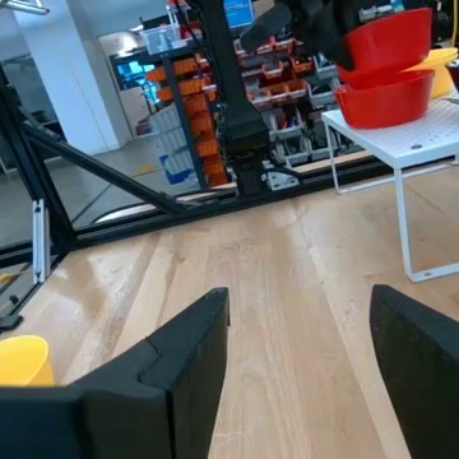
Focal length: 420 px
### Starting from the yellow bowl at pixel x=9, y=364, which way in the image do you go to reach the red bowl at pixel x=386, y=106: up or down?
up

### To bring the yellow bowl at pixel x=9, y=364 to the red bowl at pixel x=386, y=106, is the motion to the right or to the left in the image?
right

